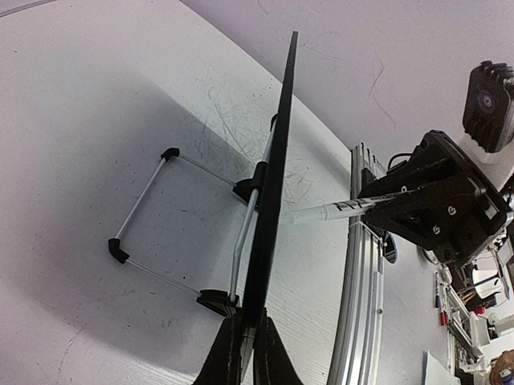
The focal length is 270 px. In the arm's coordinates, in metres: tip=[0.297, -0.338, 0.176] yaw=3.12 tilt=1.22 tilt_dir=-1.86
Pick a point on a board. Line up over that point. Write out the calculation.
Board: pixel (277, 160)
Going straight down, the gripper lands at: (138, 345)
Offset right in the image ≈ -0.013 m (as if seen from straight overhead; perspective puts the point's pixel right of the landing spot)
Offset up in the image ≈ 0.049 m
Image right, in the arm's axes = (cos(yaw), sin(yaw)) = (cos(3.12), sin(3.12)) = (-1.000, 0.022)
Image up, in the arm's axes = (-sin(yaw), cos(yaw)) = (-0.022, -1.000)
Move = offset right · image right + offset up · image up = -0.013 · (-1.000, 0.022) + 0.049 · (-0.022, -1.000) = (0.012, -0.049) m
Goal = tip + move = (0.297, -0.338) + (0.012, -0.049) = (0.309, -0.387) m
Length of the move = √(0.012² + (-0.049)²) = 0.050 m
Already lined up (within 0.02 m)? 0.050 ≥ 0.02, so no
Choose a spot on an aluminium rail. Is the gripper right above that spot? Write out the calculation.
Aluminium rail: pixel (361, 281)
Going straight down, the gripper lands at: (138, 345)
Offset right in the image ≈ 0.346 m
Offset up in the image ≈ 0.129 m
Image right, in the arm's axes = (cos(yaw), sin(yaw)) = (cos(3.12), sin(3.12)) = (-1.000, 0.022)
Image up, in the arm's axes = (-sin(yaw), cos(yaw)) = (-0.022, -1.000)
Move = offset right · image right + offset up · image up = 0.346 · (-1.000, 0.022) + 0.129 · (-0.022, -1.000) = (-0.349, -0.121) m
Goal = tip + move = (0.297, -0.338) + (-0.349, -0.121) = (-0.052, -0.459) m
Length of the move = √((-0.349)² + (-0.121)²) = 0.369 m
Lined up (within 0.02 m)? 0.369 ≥ 0.02, so no
